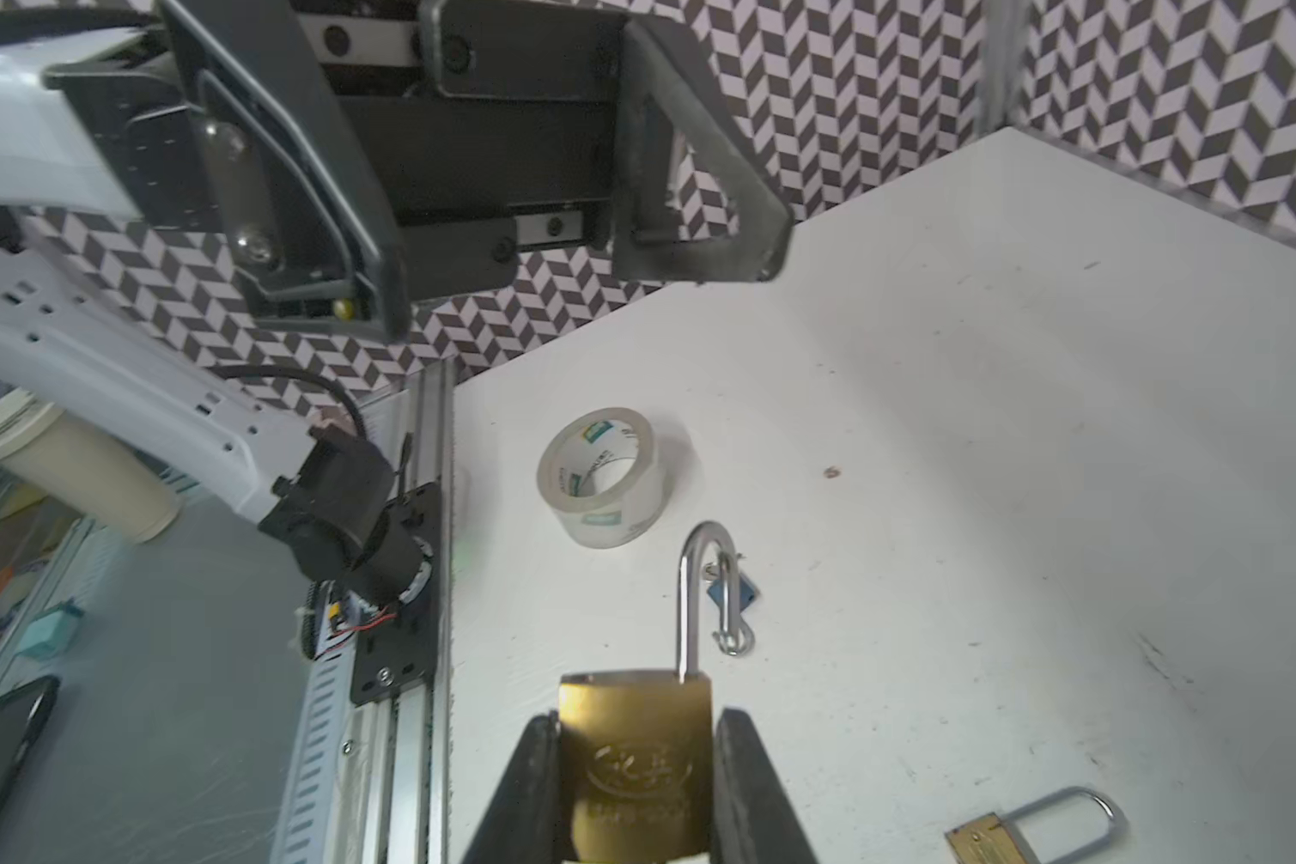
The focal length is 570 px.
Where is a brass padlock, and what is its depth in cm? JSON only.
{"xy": [633, 714], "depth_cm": 8.9}
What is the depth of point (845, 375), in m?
0.49
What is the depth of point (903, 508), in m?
0.40
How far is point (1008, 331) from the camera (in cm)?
46.4
